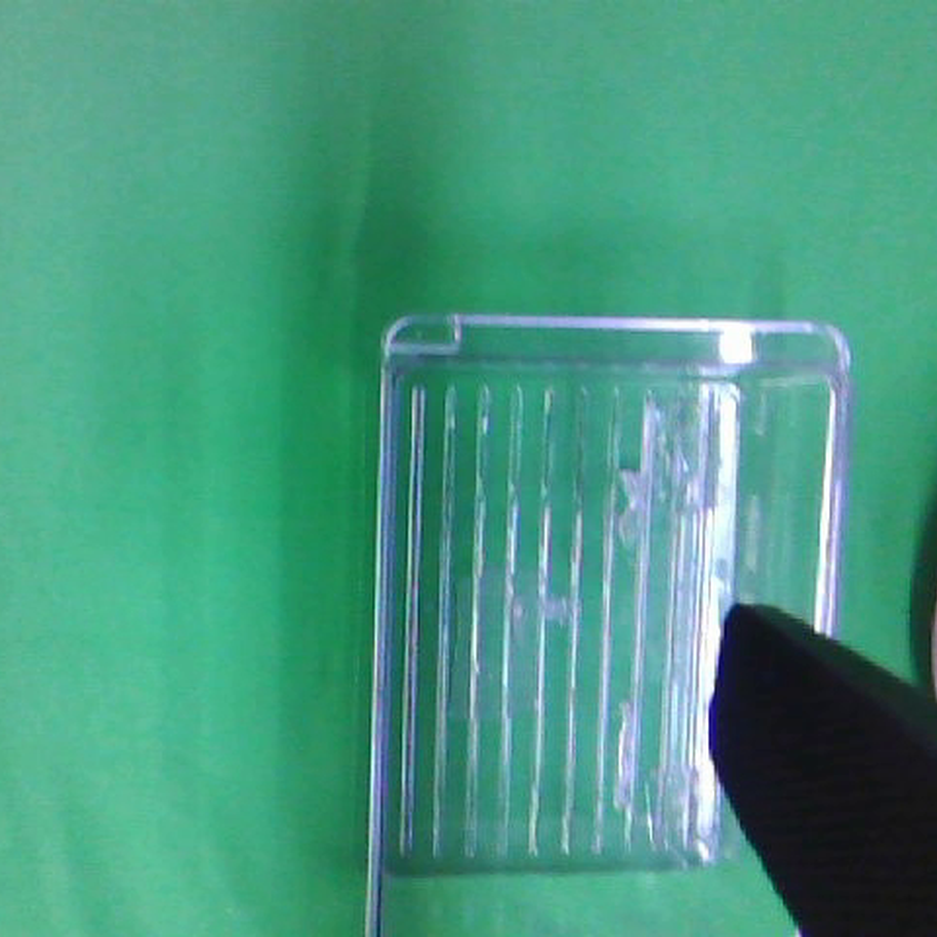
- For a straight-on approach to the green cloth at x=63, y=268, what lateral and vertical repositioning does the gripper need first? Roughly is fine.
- 8 cm left / 1 cm up
